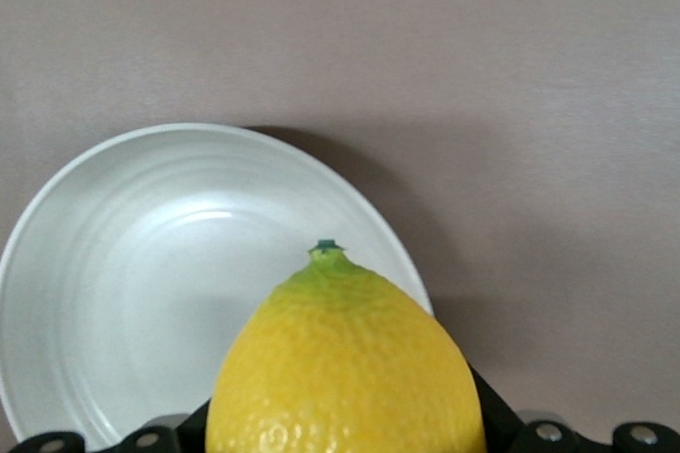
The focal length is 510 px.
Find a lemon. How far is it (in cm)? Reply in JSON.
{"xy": [345, 387], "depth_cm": 10.3}
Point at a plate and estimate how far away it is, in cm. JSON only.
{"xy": [119, 264], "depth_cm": 23.7}
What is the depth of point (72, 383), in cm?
23.8
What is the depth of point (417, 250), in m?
0.22
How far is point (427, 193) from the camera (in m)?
0.22
